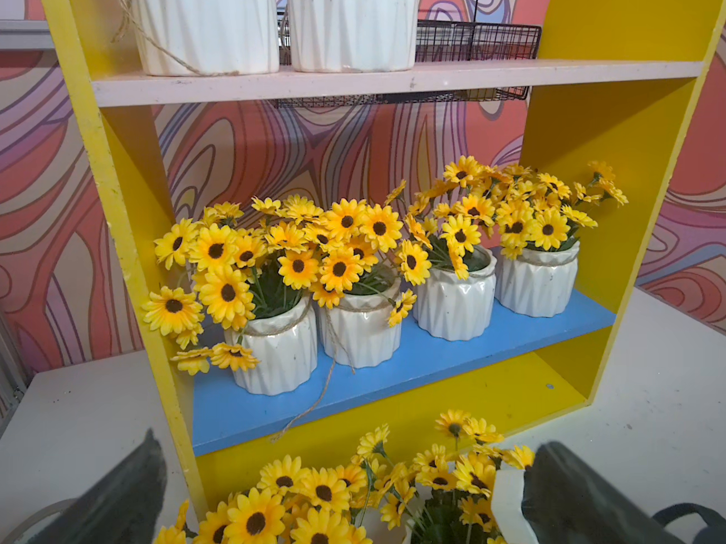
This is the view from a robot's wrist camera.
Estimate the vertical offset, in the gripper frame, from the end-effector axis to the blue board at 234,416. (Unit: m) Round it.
down by 0.19 m
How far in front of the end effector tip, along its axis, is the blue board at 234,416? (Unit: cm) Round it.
about 18 cm
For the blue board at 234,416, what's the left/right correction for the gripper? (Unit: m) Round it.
left by 0.10 m
